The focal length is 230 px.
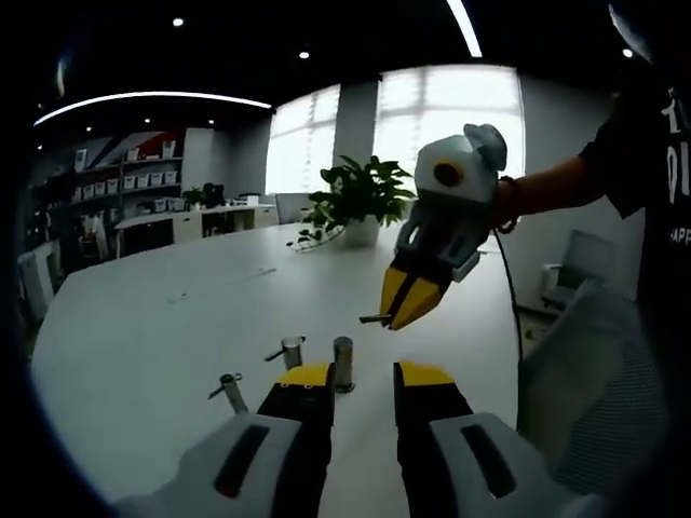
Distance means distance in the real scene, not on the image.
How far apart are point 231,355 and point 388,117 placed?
3024 millimetres

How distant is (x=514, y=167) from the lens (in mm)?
1831

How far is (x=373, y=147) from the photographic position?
2629 mm

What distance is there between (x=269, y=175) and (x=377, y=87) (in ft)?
8.76

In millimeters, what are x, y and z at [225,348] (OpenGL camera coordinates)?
(-189, -118, -262)

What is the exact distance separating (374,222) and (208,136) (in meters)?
5.60

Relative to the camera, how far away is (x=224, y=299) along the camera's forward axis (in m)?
0.39

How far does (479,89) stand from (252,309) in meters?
2.95

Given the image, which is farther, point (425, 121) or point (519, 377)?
point (425, 121)

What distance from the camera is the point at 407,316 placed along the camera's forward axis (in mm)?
170

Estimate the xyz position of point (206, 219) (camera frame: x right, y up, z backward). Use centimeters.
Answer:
(-258.1, 72.9, -315.7)

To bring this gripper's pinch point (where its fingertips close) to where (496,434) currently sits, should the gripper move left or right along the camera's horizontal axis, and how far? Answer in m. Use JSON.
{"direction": "right", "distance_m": 0.036}

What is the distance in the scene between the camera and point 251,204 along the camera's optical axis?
3.56m

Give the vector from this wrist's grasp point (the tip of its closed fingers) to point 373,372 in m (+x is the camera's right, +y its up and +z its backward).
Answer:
(0.011, -0.075, -0.140)

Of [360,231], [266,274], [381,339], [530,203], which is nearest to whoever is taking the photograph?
[530,203]

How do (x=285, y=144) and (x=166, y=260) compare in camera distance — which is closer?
(x=166, y=260)

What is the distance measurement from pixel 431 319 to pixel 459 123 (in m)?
2.54

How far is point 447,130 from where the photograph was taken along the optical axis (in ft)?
7.00

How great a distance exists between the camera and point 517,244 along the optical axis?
1.92 meters

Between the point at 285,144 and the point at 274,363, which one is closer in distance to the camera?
the point at 274,363

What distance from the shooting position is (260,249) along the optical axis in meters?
0.76

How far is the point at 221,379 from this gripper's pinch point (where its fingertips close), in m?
0.12

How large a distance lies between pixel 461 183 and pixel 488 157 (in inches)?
1.43

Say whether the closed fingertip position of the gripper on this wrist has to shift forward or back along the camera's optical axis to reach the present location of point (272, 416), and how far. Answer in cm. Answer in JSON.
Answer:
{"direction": "back", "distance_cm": 5.4}

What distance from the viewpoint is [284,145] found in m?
3.69

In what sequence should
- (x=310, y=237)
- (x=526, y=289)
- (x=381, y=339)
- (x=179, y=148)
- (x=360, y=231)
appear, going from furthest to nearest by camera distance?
1. (x=179, y=148)
2. (x=526, y=289)
3. (x=360, y=231)
4. (x=310, y=237)
5. (x=381, y=339)

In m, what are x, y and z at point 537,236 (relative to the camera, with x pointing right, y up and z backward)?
(1.764, 0.263, -1.783)
